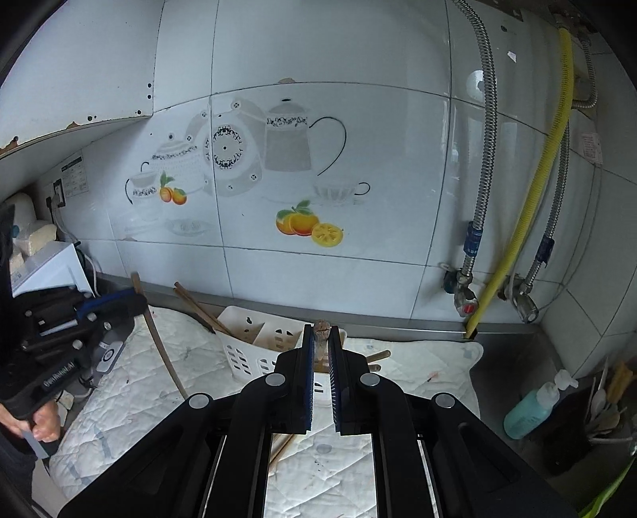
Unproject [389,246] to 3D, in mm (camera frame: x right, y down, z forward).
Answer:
(105, -35, 346)

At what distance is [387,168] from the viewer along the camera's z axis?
0.952 feet

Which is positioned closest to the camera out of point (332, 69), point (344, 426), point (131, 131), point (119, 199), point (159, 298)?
point (344, 426)

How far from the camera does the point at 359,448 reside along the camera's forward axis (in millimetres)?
305

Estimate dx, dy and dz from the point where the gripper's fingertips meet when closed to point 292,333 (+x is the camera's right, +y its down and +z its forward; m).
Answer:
(-0.039, 0.060, 0.244)

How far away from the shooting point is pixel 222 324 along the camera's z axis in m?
0.365

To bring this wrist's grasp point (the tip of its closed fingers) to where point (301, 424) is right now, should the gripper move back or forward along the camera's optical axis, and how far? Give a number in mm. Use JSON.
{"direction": "back", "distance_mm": 61}

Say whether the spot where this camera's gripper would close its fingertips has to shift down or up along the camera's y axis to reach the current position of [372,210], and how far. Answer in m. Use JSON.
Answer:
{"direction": "up", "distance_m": 0.119}

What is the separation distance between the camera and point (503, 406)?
0.332 m

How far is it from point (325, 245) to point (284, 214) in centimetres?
7.6

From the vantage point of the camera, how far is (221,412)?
6.7 cm

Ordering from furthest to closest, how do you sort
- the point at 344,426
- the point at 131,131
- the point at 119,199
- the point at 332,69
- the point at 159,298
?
the point at 159,298 → the point at 119,199 → the point at 131,131 → the point at 332,69 → the point at 344,426

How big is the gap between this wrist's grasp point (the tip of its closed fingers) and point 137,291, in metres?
0.146

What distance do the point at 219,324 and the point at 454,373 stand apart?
17.45 inches

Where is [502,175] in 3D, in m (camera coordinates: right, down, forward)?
(0.263, -0.136, 0.254)

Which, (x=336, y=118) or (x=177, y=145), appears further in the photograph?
(x=177, y=145)

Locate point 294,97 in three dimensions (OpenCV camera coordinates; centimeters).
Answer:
(-2.9, -22.4, 25.8)

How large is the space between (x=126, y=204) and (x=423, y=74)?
1.854ft

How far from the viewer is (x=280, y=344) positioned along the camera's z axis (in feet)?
1.265

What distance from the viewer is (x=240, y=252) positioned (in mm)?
394

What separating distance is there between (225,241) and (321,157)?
0.677ft

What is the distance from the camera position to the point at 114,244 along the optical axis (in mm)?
443

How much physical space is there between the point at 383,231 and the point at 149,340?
1.819ft

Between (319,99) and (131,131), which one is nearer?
(319,99)

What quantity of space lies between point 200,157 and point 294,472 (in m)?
0.493

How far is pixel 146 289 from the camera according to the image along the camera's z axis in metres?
0.463
